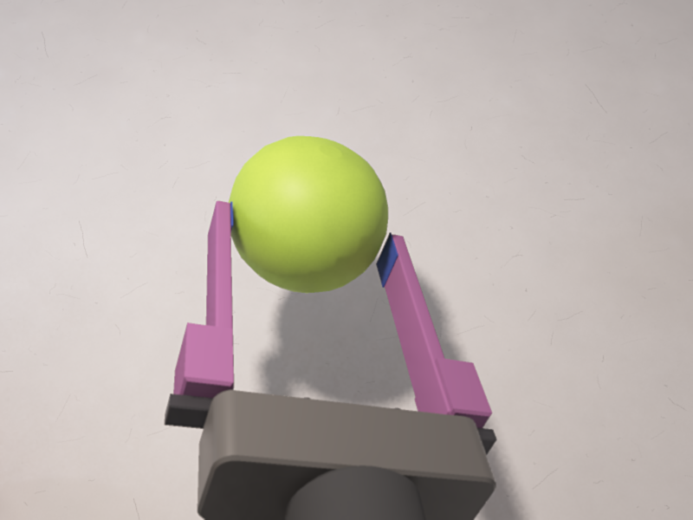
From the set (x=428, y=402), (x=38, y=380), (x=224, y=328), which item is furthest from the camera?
(x=38, y=380)

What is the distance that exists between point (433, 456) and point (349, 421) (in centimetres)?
3.1

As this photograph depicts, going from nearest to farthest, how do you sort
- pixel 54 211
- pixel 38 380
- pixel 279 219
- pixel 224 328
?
pixel 224 328 → pixel 279 219 → pixel 38 380 → pixel 54 211

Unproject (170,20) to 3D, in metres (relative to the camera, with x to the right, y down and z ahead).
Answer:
(-0.148, -0.201, 0.607)

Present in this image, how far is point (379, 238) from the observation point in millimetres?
351

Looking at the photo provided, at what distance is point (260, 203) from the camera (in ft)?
1.085

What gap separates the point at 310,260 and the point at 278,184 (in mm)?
38

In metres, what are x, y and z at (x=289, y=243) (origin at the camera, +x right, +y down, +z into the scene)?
(-0.026, -0.008, 0.329)

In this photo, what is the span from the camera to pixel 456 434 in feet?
0.840

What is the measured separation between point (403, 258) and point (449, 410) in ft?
0.312

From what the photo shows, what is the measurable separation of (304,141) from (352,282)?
152 mm

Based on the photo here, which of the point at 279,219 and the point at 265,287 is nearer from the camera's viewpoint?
the point at 279,219

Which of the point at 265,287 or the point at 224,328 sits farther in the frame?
the point at 265,287

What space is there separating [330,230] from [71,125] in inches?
12.19

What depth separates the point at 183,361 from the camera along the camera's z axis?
255 mm

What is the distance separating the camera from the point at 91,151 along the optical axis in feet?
1.753

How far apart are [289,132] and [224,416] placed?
0.347 meters

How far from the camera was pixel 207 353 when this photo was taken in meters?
0.256

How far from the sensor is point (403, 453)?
241mm

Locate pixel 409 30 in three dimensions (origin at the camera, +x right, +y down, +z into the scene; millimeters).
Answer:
(52, -191, 603)

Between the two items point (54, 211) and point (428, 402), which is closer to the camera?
point (428, 402)

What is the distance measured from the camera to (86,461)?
41.8 cm

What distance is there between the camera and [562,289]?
478 mm
